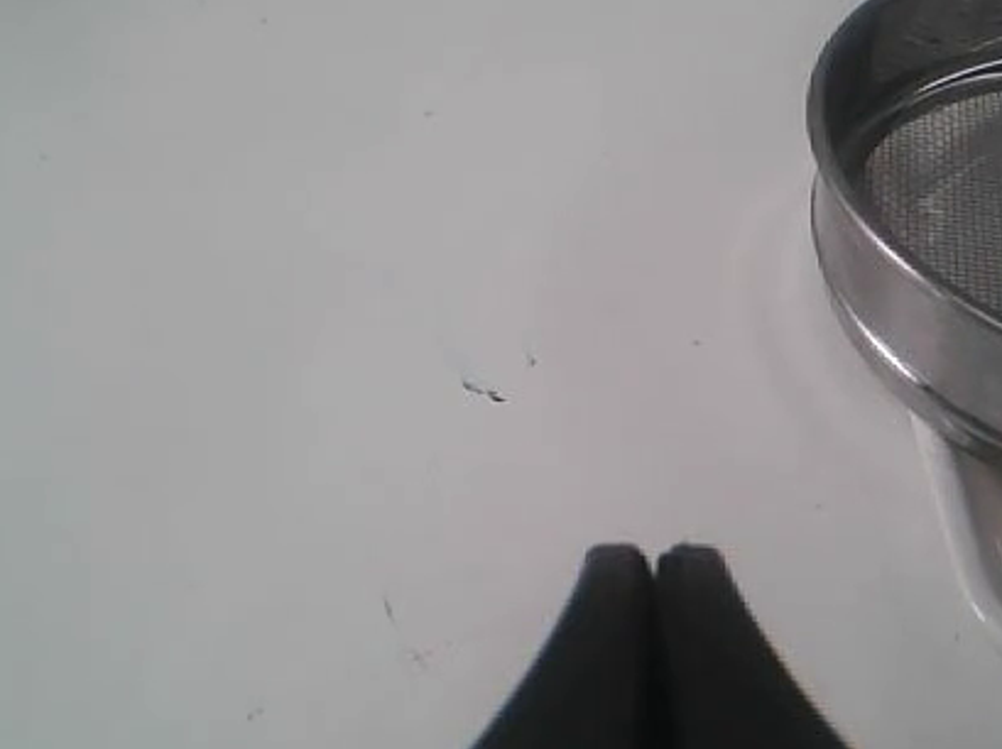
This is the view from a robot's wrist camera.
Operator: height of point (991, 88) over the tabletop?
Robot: Its height is 19mm.
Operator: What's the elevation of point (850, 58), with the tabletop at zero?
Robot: Its height is 54mm.
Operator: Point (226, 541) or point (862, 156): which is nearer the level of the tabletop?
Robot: Point (226, 541) is lower.
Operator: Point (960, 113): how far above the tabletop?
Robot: Its height is 17mm.
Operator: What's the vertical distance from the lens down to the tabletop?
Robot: It's 230mm up.
